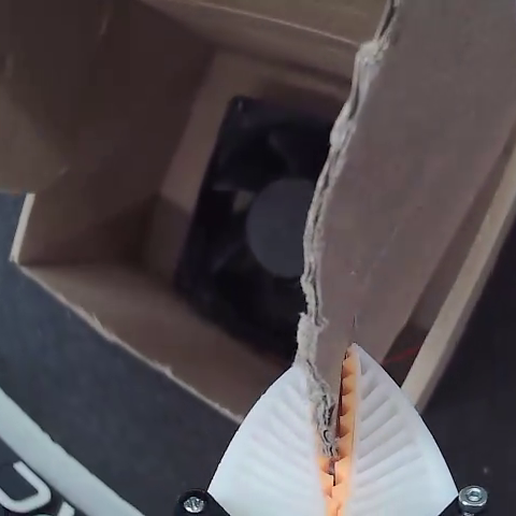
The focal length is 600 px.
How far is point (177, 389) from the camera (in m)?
0.299
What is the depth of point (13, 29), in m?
0.157
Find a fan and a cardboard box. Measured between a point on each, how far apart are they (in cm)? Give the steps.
Fan: at (239, 271), depth ≈ 25.0 cm
Cardboard box: at (102, 96), depth ≈ 22.0 cm
Offset across the image ≈ 9.2 cm
Depth offset = 25.0 - 22.0 = 3.0 cm
Total distance = sqrt(offset across the image^2 + depth offset^2) = sqrt(9.2^2 + 3.0^2) = 9.7 cm
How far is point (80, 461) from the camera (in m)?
0.328
